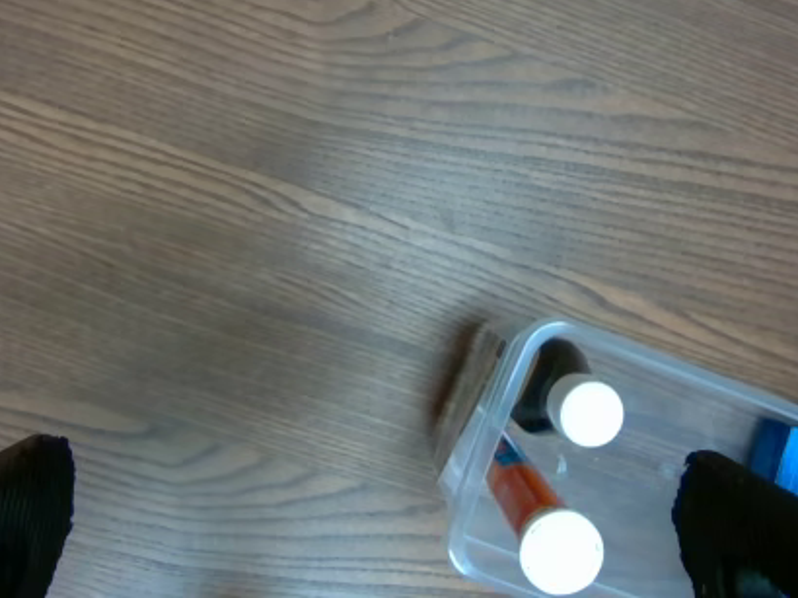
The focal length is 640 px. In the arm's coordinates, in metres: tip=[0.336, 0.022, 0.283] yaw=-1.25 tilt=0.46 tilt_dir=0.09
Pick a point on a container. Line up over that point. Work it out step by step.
Container: pixel (691, 411)
Spot straight below the gripper: (317, 302)
Offset right in the picture ~ 0.242 m
Offset up in the picture ~ -0.072 m
Picture right, in the arm's axes = (cos(yaw), sin(yaw)) = (cos(-1.25), sin(-1.25)) = (0.315, -0.949)
Picture up, in the arm's axes = (-sin(yaw), cos(yaw)) = (0.949, 0.315)
Move = offset right * picture right + offset up * picture up = 0.242 * (0.315, -0.949) + (-0.072) * (0.949, 0.315) = (0.008, -0.252) m
Goal = tip + move = (0.336, 0.022) + (0.008, -0.252) = (0.344, -0.230) m
Distance to move = sqrt(0.008**2 + (-0.252)**2) = 0.252 m
Lined up before moving (within 0.02 m)? 0.252 >= 0.02, so no
